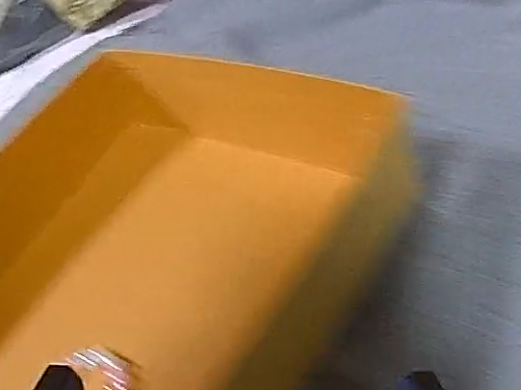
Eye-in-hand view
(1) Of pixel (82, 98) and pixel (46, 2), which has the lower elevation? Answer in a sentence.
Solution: It's pixel (46, 2).
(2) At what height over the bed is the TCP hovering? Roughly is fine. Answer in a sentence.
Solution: I'd estimate 107 millimetres.
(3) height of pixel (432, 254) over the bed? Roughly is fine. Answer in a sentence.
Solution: It's 0 millimetres up.
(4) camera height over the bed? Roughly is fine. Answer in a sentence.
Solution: The camera is at 221 millimetres.
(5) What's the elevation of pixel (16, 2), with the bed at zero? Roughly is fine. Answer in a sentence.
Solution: Its height is 46 millimetres.
